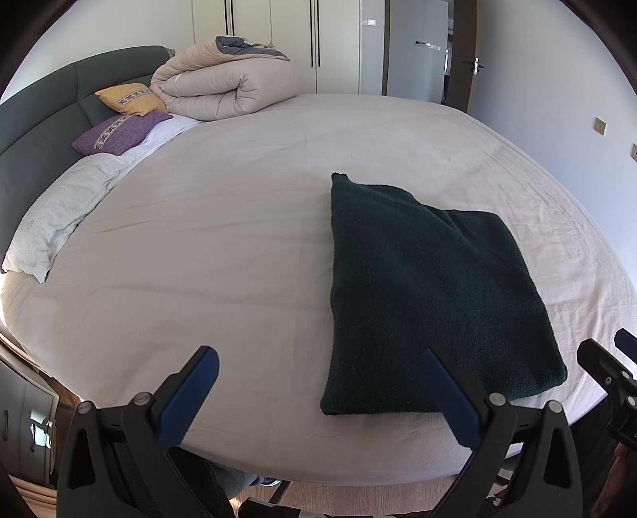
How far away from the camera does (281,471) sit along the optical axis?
0.144m

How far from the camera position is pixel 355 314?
220 millimetres

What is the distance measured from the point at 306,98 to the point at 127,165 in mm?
993

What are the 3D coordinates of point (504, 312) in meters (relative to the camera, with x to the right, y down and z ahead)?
(0.201, 0.039, 0.209)

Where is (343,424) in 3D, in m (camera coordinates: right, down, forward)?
(0.019, 0.117, 0.169)

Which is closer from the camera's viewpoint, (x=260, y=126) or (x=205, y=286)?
(x=205, y=286)

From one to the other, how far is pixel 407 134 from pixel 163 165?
74.0 centimetres

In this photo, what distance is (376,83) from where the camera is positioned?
2.082 meters

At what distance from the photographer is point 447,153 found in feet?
1.744

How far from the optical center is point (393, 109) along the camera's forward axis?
0.887 metres

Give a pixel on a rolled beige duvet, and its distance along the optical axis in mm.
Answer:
(223, 85), 806 mm

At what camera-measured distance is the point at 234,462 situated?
147mm

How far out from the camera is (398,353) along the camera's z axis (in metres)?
0.194

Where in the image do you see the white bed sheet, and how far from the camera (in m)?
(223, 255), 0.298 m

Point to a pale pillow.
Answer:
(59, 215)

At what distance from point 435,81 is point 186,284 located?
3969 millimetres

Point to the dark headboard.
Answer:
(36,132)

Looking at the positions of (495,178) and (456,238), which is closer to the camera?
(456,238)

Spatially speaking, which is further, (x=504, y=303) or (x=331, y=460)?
(x=504, y=303)

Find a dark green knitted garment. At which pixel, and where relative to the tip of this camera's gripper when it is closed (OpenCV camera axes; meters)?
(430, 287), offset (0.115, -0.024, 0.106)

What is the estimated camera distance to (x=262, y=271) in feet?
0.913

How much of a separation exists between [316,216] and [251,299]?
160 millimetres
